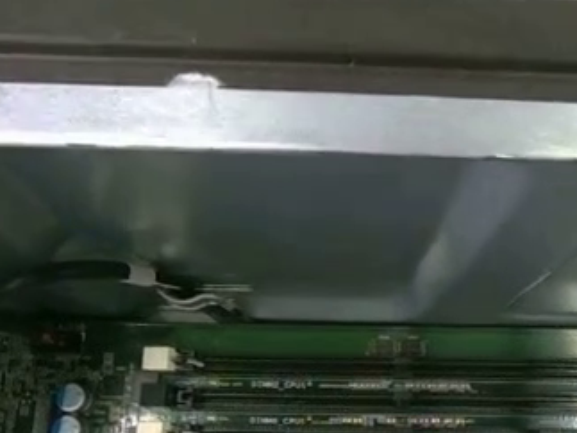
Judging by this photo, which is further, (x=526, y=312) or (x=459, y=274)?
(x=526, y=312)

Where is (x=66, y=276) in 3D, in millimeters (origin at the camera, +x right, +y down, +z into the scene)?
(-51, 14, 167)

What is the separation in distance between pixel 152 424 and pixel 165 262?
50mm

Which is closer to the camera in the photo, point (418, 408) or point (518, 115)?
point (518, 115)

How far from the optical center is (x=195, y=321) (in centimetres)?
21.0

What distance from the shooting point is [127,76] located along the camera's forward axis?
0.08 metres

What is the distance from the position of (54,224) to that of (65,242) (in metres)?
0.01

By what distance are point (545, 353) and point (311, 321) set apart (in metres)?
0.07

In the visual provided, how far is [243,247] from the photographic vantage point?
160 mm

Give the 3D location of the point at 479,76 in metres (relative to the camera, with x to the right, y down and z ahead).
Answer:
(0.021, -0.015, 0.076)

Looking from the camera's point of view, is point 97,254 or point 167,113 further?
point 97,254

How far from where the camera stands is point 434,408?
209 millimetres

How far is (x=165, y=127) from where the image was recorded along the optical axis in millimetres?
75

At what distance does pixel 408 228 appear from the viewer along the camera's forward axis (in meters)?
0.14

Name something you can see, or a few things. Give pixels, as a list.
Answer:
- grey case wall (318, 199)

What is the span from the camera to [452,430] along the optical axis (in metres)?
0.21

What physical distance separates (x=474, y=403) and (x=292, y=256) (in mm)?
85

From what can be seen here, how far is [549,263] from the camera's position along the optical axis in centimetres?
15.2
